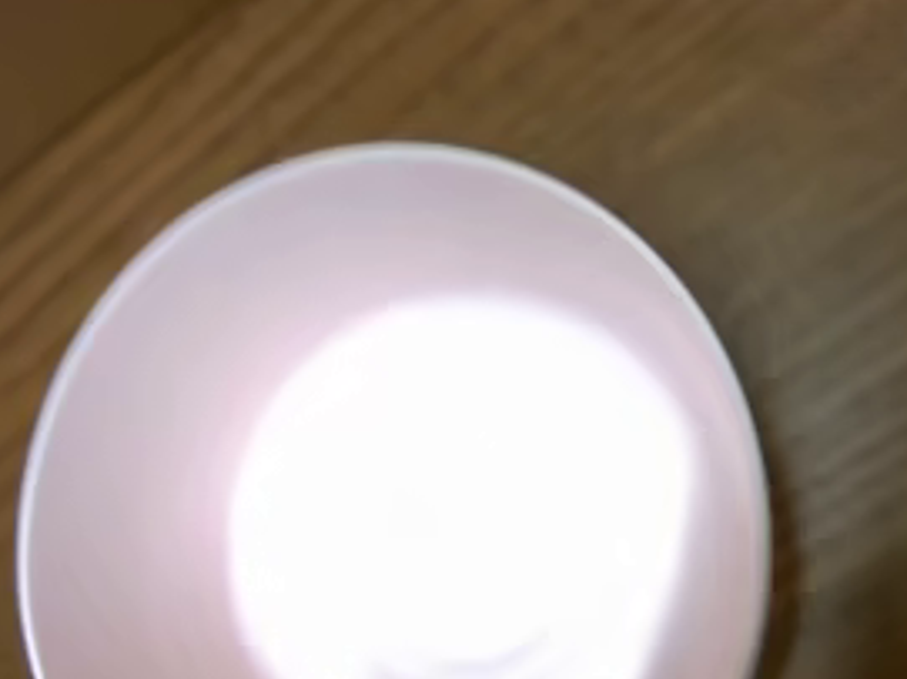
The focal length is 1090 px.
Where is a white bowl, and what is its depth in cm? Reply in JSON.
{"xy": [389, 536], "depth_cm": 20.2}
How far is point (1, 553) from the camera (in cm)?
23.1
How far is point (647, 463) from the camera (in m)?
0.19
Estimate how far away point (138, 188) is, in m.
0.23
